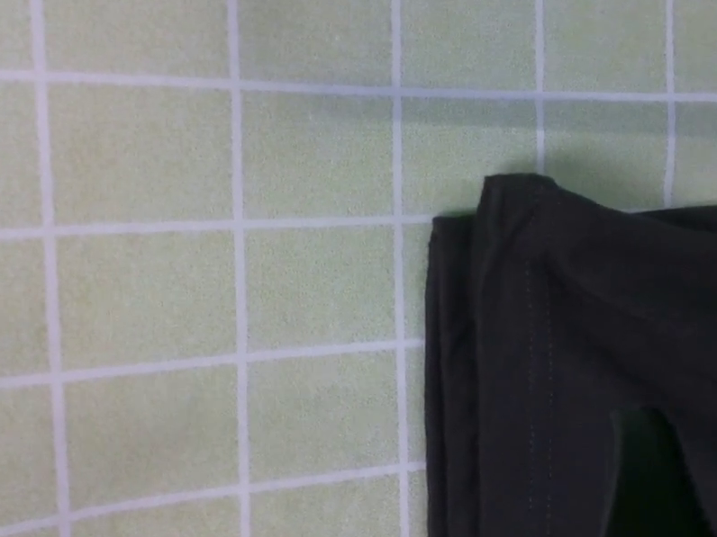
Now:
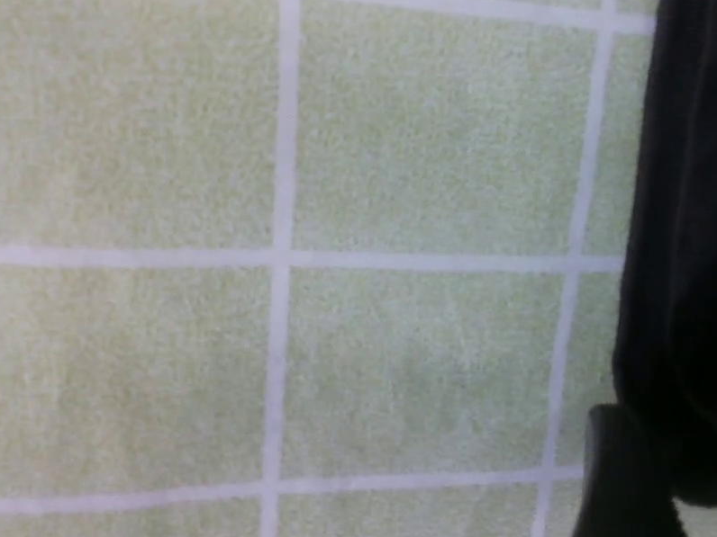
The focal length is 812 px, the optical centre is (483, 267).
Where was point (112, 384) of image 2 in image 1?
out of view
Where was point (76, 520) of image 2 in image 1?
out of view
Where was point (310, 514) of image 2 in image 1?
out of view
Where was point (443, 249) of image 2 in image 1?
out of view
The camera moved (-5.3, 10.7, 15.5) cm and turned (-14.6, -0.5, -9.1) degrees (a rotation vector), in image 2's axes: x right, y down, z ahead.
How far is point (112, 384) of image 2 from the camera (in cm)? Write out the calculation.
In image 1: out of view, so can't triangulate
Depth ≈ 11.8 cm
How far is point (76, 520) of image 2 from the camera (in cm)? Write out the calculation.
In image 1: out of view, so can't triangulate
Depth ≈ 12.2 cm
